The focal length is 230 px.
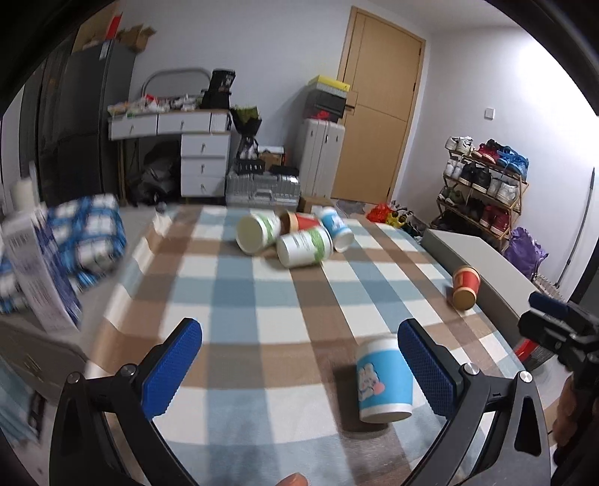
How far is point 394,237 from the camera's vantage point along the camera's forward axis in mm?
646

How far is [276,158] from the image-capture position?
1.487 m

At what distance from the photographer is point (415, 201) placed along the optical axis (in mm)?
2153

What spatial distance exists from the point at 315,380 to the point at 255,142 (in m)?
1.859

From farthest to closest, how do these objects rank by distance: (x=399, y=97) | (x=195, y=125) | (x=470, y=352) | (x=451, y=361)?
(x=399, y=97) → (x=195, y=125) → (x=470, y=352) → (x=451, y=361)

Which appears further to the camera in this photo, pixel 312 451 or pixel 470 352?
pixel 470 352

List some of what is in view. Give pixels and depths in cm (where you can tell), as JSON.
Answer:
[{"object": "checked tablecloth", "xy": [261, 306], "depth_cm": 32.2}, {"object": "milk carton", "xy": [37, 268]}, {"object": "folded plaid cloth", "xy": [89, 232]}]

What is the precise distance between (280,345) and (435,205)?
214.5 cm

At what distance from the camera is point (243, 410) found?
0.189 m

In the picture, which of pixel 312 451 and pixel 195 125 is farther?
pixel 195 125

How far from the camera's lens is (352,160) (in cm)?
214.8

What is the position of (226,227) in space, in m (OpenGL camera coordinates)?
(-0.166, 0.065, -0.509)

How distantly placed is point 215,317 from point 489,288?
22.22 inches

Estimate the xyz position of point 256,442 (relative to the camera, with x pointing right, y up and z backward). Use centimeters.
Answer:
(-4.0, -17.5, -16.1)

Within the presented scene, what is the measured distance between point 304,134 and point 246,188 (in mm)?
624

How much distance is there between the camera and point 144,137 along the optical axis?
1.503 m

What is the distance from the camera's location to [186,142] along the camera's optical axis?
1320mm

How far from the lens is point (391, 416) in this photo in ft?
0.557
